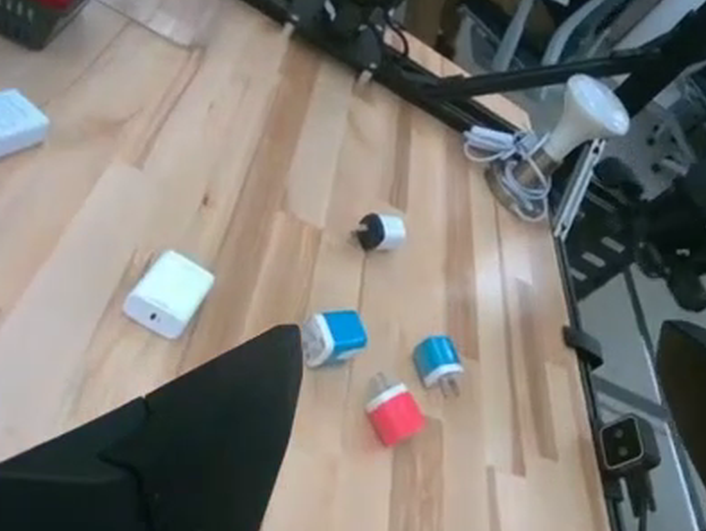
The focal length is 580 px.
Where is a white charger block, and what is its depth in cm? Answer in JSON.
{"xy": [163, 302], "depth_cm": 36.6}
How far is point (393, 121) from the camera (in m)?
0.72
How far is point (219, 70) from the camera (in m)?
0.58
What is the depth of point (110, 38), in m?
0.51
